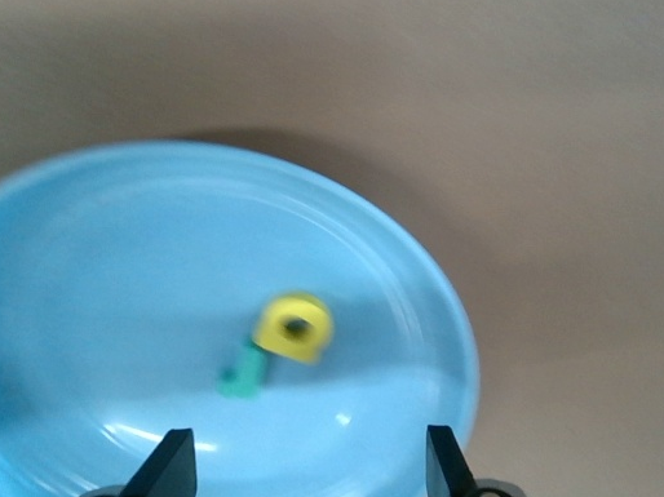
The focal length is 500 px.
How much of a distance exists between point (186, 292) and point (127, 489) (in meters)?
0.08

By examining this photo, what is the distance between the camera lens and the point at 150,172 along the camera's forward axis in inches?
6.25

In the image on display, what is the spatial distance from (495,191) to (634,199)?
0.05 metres

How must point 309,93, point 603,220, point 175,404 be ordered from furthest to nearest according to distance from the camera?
point 175,404, point 603,220, point 309,93

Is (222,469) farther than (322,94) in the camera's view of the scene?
Yes

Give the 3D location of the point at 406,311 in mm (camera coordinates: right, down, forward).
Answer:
(28, 24, 186)

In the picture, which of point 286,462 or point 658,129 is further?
point 286,462

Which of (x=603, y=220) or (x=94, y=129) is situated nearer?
(x=94, y=129)

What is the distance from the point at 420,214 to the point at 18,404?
0.565 ft

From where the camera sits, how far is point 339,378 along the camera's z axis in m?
0.20

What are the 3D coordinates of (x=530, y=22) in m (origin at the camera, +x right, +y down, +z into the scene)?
(0.062, -0.070, 0.155)

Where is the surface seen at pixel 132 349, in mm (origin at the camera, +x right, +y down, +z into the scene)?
(-77, 39, 193)

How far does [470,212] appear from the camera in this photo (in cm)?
18.1

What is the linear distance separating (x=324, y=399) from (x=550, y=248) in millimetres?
109

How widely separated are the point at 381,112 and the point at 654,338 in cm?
15.6

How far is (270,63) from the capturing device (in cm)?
15.6

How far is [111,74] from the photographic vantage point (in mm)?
156

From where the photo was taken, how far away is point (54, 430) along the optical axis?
0.20 m

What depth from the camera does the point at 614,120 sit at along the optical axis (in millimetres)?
169

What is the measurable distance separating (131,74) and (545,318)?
0.18m

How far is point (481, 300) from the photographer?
0.20 metres

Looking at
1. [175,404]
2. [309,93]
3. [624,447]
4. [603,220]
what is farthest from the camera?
[624,447]

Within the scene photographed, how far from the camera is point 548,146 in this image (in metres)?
0.17
